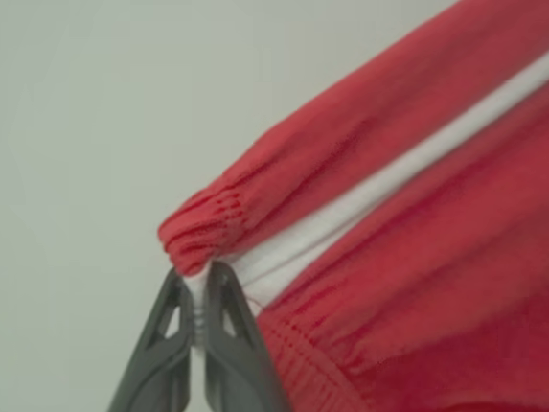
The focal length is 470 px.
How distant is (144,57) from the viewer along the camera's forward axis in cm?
36.1

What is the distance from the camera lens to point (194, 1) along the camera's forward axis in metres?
0.373

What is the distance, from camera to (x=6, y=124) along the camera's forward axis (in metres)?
0.328

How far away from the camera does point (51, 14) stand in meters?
0.337

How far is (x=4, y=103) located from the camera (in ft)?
1.075

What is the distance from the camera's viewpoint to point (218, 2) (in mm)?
381
